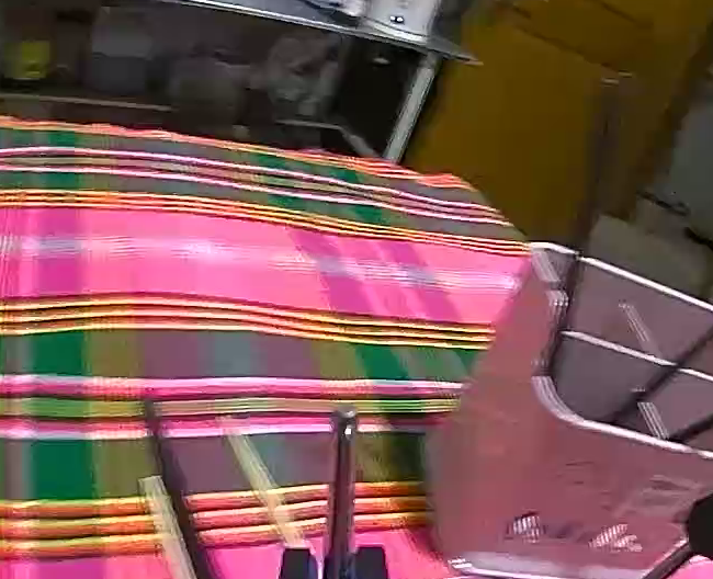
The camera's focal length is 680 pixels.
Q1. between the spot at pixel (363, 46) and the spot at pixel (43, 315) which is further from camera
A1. the spot at pixel (363, 46)

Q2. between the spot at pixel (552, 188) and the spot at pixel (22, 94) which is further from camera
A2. the spot at pixel (552, 188)

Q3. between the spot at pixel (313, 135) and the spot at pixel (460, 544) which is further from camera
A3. the spot at pixel (313, 135)

